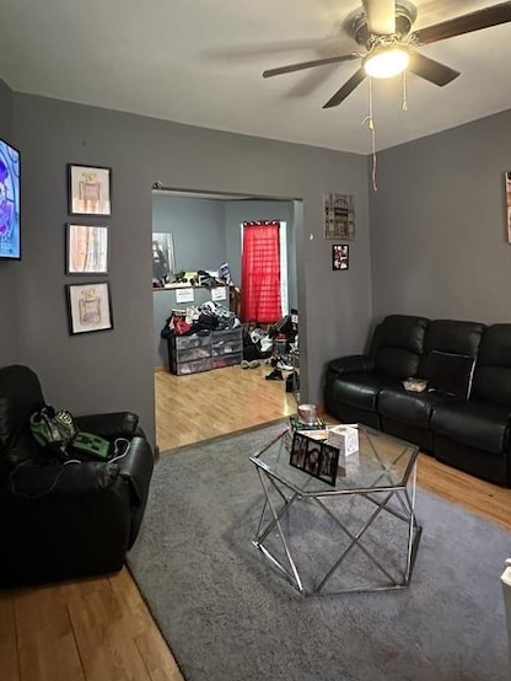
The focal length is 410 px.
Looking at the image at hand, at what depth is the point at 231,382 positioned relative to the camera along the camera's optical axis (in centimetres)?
565

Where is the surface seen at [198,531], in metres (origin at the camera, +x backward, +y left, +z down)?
(-2.61, 0.32, 1.05)

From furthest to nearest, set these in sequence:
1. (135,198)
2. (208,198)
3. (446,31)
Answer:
1. (208,198)
2. (135,198)
3. (446,31)

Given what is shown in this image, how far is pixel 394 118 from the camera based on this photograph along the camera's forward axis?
3241mm

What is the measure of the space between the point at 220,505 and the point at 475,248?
301 cm

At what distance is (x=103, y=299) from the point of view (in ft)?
10.4

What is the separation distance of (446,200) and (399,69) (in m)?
2.28

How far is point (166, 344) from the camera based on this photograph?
630 cm

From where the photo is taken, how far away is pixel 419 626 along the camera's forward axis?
1898 mm

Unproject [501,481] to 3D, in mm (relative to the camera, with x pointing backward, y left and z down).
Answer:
(-2894, -1681, 913)

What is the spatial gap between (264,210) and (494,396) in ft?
15.4

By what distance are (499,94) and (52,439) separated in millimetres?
3845

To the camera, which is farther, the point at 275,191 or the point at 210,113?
the point at 275,191

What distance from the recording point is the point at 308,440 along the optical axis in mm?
2263

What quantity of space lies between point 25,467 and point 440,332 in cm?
332

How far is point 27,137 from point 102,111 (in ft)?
1.87

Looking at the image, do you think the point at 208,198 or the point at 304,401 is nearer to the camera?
the point at 304,401

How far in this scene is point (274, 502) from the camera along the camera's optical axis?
9.46 ft

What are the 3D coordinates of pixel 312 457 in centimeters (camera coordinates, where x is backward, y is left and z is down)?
(-223, -30, 57)

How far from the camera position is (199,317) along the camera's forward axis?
20.7ft

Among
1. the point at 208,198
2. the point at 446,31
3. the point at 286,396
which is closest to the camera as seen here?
the point at 446,31

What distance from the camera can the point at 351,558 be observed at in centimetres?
230
